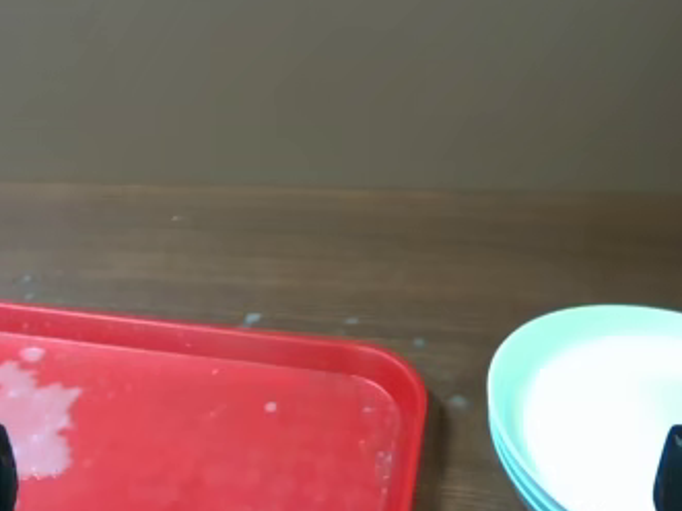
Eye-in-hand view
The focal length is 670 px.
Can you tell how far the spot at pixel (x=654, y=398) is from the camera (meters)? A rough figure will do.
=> About 0.36 m
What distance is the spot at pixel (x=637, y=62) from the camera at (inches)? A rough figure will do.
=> About 21 in
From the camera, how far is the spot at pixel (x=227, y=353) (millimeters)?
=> About 410 mm
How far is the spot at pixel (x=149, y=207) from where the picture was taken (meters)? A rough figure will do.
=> About 0.62 m
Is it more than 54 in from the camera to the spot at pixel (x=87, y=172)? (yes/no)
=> No
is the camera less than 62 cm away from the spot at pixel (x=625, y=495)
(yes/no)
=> Yes
